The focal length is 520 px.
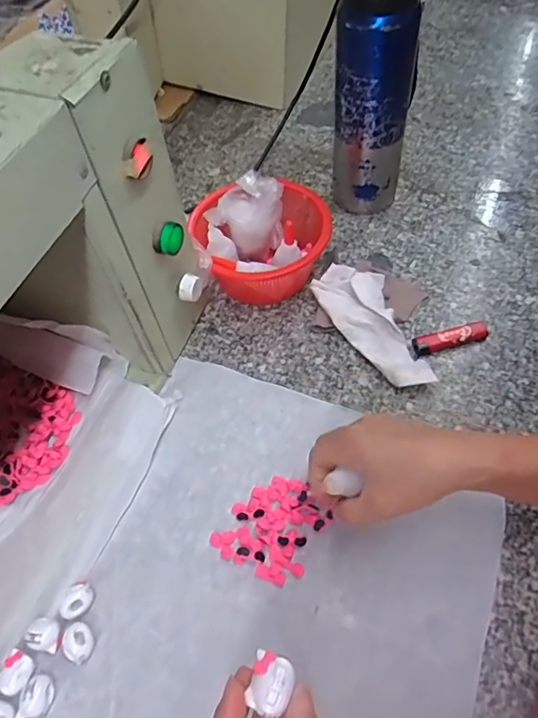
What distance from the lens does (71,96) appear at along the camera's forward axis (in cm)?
30.5

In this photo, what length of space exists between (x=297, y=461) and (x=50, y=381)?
0.244 m

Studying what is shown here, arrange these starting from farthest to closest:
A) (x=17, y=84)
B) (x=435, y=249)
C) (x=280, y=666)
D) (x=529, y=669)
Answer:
(x=435, y=249) > (x=529, y=669) > (x=17, y=84) > (x=280, y=666)

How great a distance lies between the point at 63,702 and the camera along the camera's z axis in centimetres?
38.6

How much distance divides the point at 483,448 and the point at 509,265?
1.010ft

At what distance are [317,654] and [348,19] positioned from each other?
0.539 metres

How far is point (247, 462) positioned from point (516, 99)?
66.6 centimetres

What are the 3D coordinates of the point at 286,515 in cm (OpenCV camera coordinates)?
(1.4, 13.0, 44.3)

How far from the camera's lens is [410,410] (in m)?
0.493

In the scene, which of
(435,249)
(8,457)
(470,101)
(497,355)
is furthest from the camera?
(470,101)

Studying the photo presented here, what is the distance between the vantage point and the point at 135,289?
425 mm

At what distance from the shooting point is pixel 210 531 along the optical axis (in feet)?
1.464

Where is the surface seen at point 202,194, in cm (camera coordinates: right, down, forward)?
(-8.8, -22.0, 69.2)

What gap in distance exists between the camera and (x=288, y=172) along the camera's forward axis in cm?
70.3

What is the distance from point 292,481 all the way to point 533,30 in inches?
33.57

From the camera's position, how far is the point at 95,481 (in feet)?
1.510

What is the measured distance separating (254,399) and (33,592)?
0.789 ft

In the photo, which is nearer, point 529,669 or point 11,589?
point 529,669

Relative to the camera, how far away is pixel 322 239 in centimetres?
55.6

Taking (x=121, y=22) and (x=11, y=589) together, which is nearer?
(x=11, y=589)

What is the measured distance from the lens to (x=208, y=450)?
487 millimetres

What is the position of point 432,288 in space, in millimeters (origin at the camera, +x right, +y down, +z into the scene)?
(181, -79, 574)

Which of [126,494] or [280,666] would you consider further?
[126,494]
